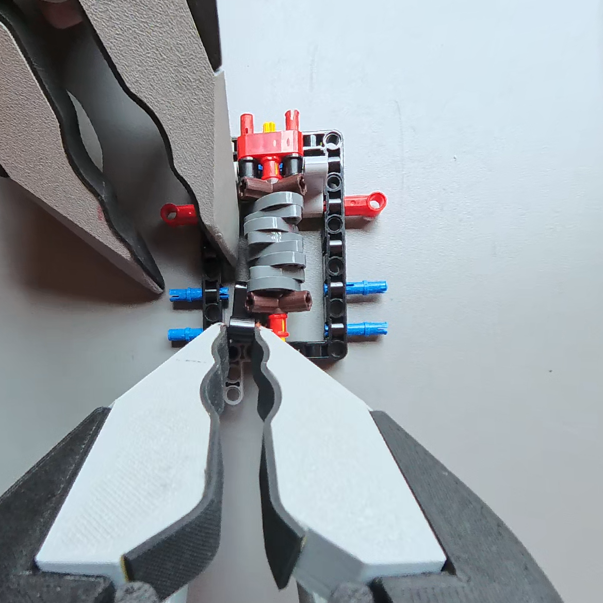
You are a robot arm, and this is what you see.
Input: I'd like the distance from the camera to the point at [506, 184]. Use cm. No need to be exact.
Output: The camera is 19cm from the point at [506, 184].
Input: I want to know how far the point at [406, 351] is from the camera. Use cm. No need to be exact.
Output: Close to 17cm.
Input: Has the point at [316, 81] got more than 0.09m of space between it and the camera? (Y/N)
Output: Y.
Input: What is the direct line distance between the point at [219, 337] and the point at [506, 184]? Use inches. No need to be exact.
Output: ~5in
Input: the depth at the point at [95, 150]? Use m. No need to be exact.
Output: Its depth is about 0.17m.
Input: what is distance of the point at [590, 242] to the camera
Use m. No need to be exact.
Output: Roughly 0.18m from the viewpoint.
